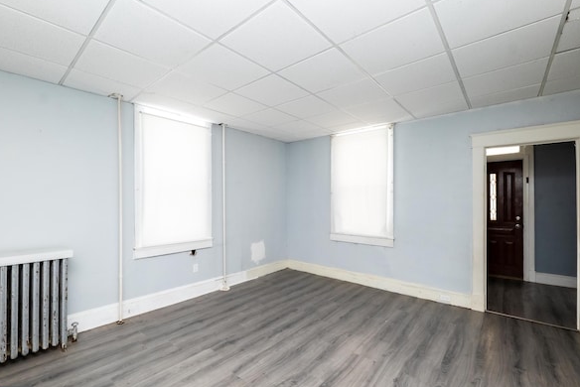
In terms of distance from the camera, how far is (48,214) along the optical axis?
261cm

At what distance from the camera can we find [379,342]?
8.80 ft

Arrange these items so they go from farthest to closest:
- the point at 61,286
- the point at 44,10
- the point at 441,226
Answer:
the point at 441,226, the point at 61,286, the point at 44,10

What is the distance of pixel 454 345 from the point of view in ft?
8.68

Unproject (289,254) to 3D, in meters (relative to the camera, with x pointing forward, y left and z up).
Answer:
(5.47, 0.02, -1.25)

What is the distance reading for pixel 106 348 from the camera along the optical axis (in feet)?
8.12

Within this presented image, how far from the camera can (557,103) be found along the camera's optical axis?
312cm

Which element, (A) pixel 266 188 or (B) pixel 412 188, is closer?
(B) pixel 412 188

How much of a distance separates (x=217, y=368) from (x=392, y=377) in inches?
56.8

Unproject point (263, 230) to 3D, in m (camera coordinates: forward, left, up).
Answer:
(4.99, 0.50, -0.70)

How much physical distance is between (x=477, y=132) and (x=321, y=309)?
121 inches

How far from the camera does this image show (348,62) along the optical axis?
234cm

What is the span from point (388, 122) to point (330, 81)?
5.98ft

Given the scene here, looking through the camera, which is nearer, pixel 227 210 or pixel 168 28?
pixel 168 28

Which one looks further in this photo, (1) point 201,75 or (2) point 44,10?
(1) point 201,75

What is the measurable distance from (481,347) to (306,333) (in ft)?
5.50

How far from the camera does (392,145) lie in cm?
421

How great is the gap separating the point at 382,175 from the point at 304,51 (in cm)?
272

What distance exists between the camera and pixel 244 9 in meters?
1.69

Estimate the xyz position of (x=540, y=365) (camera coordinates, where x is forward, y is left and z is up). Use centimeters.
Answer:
(233, -213, -147)

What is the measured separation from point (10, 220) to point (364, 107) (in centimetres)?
396

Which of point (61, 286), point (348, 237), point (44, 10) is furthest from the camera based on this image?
point (348, 237)

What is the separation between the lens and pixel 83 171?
2.86 metres
